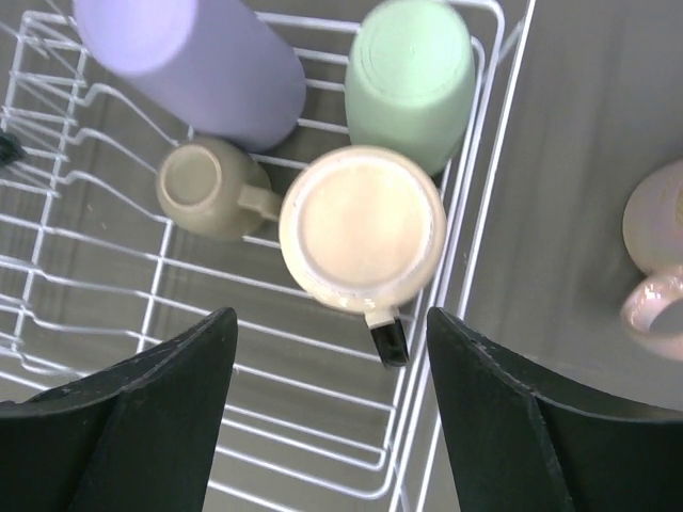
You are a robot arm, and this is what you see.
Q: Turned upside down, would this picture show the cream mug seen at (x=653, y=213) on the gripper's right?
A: no
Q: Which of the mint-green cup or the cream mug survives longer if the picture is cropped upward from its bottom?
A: the mint-green cup
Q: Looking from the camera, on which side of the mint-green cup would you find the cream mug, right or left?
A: right
